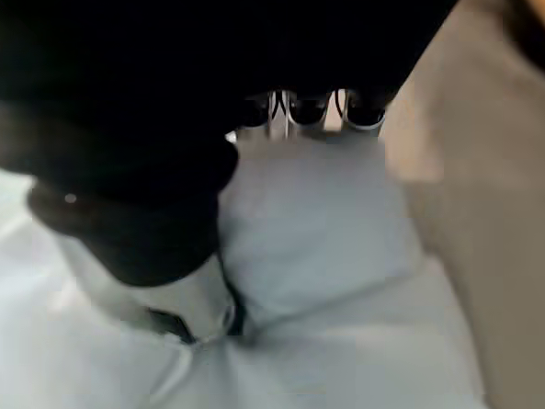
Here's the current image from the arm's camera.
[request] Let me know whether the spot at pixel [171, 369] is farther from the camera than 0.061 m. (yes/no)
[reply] yes
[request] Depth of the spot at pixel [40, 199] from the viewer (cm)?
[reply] 7.0 cm
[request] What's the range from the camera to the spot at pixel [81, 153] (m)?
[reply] 0.060 m
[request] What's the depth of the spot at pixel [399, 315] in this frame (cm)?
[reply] 13.3 cm
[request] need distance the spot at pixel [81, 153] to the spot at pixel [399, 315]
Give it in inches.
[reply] 5.6 in
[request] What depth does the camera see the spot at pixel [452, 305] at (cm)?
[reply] 13.7 cm
